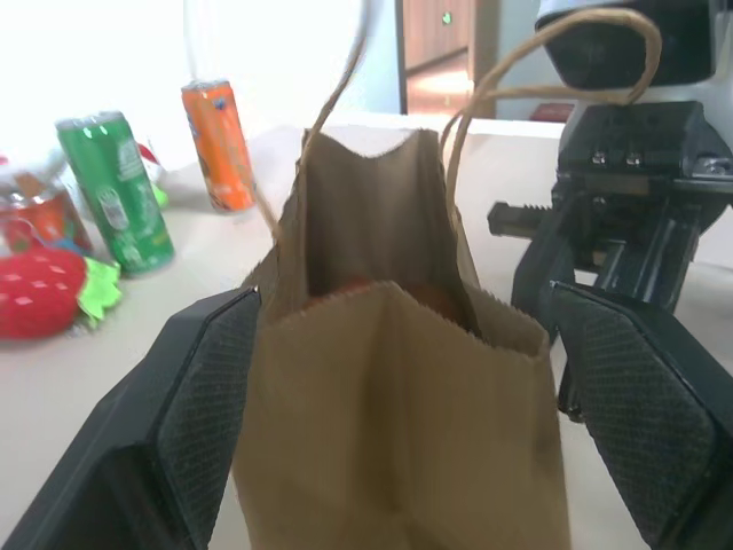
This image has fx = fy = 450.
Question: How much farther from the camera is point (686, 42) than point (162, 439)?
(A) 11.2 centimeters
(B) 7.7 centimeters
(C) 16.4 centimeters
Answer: (B)

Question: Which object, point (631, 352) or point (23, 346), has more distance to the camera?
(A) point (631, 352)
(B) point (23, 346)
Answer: (B)

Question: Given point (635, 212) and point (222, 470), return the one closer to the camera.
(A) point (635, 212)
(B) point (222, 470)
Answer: (B)

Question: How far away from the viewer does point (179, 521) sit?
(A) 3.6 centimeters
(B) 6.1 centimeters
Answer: (B)

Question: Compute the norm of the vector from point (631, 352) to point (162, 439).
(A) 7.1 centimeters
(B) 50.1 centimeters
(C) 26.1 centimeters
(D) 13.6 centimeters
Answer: (A)

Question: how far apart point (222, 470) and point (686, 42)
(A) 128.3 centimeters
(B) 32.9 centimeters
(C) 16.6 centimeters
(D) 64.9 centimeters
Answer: (C)

